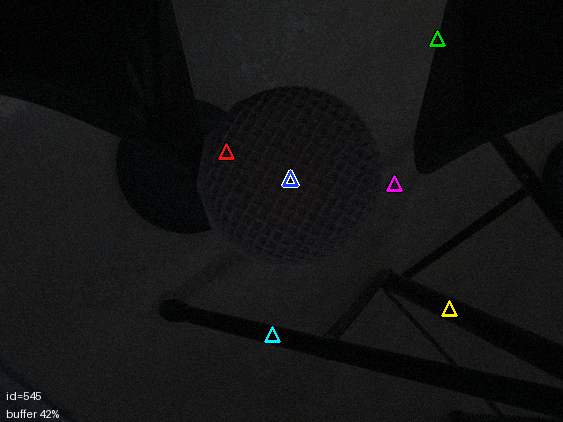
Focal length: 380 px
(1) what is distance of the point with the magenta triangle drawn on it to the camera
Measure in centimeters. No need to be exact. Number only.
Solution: 39
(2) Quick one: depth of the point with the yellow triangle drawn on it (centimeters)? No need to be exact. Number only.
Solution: 28
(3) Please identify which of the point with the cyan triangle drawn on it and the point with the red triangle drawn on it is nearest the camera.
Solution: point with the red triangle drawn on it
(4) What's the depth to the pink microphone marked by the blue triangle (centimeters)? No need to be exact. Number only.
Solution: 11
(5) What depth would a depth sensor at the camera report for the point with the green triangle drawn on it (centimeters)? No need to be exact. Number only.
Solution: 39
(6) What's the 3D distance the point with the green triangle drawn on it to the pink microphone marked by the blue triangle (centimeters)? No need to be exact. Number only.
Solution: 37
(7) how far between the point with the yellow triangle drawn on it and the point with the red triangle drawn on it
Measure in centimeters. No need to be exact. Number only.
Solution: 25
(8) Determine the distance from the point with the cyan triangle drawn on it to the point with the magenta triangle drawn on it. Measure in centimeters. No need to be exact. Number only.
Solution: 21
